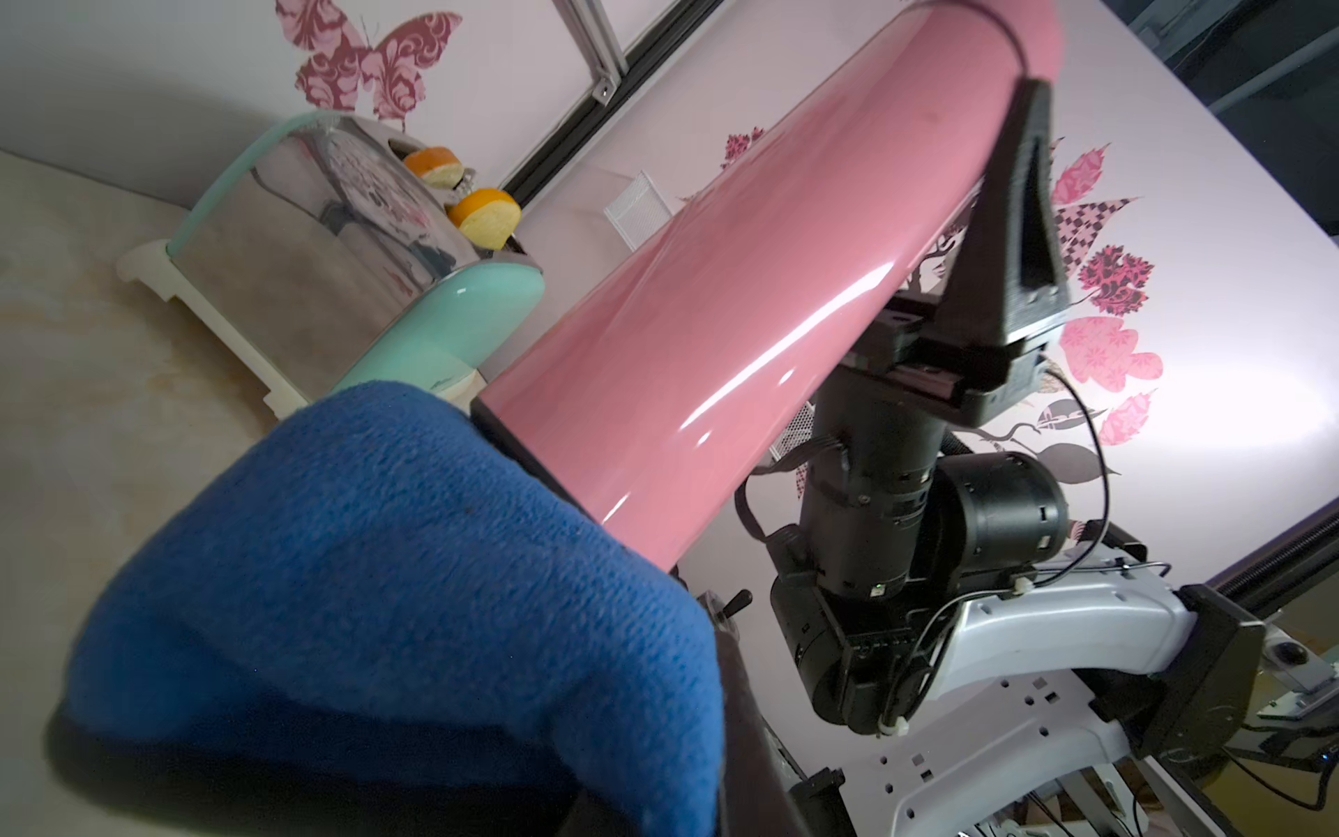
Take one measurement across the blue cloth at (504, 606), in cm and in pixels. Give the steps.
Physical size ≈ 7.5 cm
Endpoints: (148, 542), (715, 645)
Size in pixels = √((715 - 148)² + (645 - 542)²) = 576 px
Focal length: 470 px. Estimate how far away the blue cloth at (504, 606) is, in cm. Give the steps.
Depth = focal length · physical size / size in pixels = 470 · 7.5 / 576 = 6.1 cm
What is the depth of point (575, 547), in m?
0.068
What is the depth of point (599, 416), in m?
0.092
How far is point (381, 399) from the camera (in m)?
0.074
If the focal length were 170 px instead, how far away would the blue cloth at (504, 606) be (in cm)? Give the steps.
Depth = focal length · physical size / size in pixels = 170 · 7.5 / 576 = 2.2 cm
